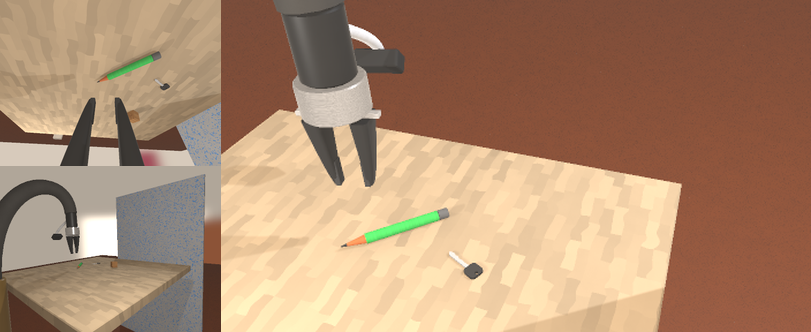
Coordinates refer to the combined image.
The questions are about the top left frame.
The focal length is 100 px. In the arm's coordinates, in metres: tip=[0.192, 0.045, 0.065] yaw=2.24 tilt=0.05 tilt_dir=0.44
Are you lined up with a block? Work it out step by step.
Block: pixel (133, 116)
Spot straight below the gripper: (106, 68)
Gap right in the picture ≈ 0.084 m
Gap up in the picture ≈ -0.177 m
Picture right, in the arm's axes = (cos(yaw), sin(yaw)) = (cos(2.24), sin(2.24)) = (-0.620, 0.784)
Picture up, in the arm's axes = (-sin(yaw), cos(yaw)) = (-0.784, -0.620)
Move = gap right × picture right + gap up × picture up = 0.084 × (-0.620, 0.784) + (-0.177) × (-0.784, -0.620) = (0.087, 0.176) m
New position = tip + move = (0.192, 0.045) + (0.087, 0.176) = (0.279, 0.221) m
Distance to move = √(0.087² + 0.176²) = 0.196 m
Lined up (within 0.02 m)? 0.196 ≥ 0.02, so no
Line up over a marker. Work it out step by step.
Marker: pixel (132, 66)
Spot straight below the gripper: (106, 68)
Gap right in the picture ≈ 0.051 m
Gap up in the picture ≈ 0.012 m
Picture right, in the arm's axes = (cos(yaw), sin(yaw)) = (cos(2.24), sin(2.24)) = (-0.620, 0.784)
Picture up, in the arm's axes = (-sin(yaw), cos(yaw)) = (-0.784, -0.620)
Move = gap right × picture right + gap up × picture up = 0.051 × (-0.620, 0.784) + 0.012 × (-0.784, -0.620) = (-0.041, 0.033) m
New position = tip + move = (0.192, 0.045) + (-0.041, 0.033) = (0.151, 0.078) m
Distance to move = √((-0.041)² + 0.033²) = 0.053 m
Lined up before the move (within 0.02 m)? 0.053 ≥ 0.02, so no
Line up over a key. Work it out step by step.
Key: pixel (163, 86)
Spot straight below the gripper: (106, 68)
Gap right in the picture ≈ 0.139 m
Gap up in the picture ≈ -0.054 m
Picture right, in the arm's axes = (cos(yaw), sin(yaw)) = (cos(2.24), sin(2.24)) = (-0.620, 0.784)
Picture up, in the arm's axes = (-sin(yaw), cos(yaw)) = (-0.784, -0.620)
Move = gap right × picture right + gap up × picture up = 0.139 × (-0.620, 0.784) + (-0.054) × (-0.784, -0.620) = (-0.044, 0.142) m
New position = tip + move = (0.192, 0.045) + (-0.044, 0.142) = (0.148, 0.187) m
Distance to move = √((-0.044)² + 0.142²) = 0.149 m
Lined up before the move (within 0.02 m)? 0.149 ≥ 0.02, so no
